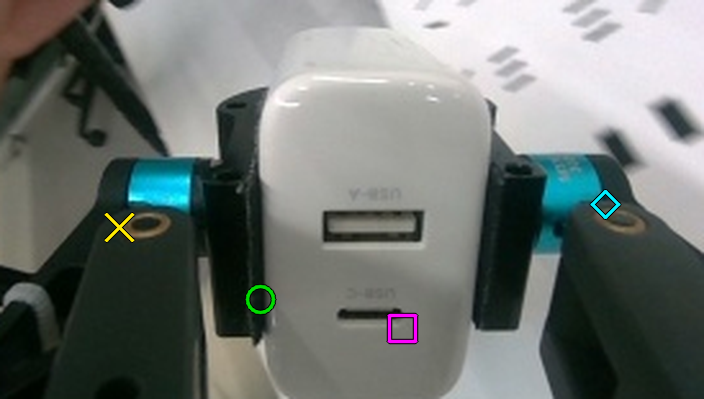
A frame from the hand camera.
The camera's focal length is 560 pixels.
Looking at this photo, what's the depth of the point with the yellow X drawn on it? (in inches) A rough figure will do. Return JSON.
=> {"estimate_in": 3}
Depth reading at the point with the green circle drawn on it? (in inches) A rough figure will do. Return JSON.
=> {"estimate_in": 4}
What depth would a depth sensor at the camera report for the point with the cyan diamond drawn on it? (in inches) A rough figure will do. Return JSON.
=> {"estimate_in": 3}
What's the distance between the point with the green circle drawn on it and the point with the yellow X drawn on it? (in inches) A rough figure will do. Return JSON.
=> {"estimate_in": 1}
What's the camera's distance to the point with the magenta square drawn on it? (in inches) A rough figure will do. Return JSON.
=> {"estimate_in": 4}
